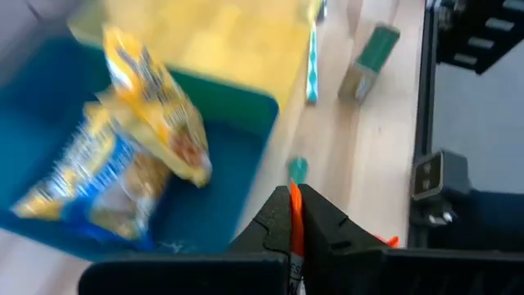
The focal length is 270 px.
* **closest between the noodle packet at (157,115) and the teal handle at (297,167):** noodle packet
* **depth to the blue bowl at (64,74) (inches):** 11.6
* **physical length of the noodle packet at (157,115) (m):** 0.154
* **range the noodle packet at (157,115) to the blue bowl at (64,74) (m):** 0.174
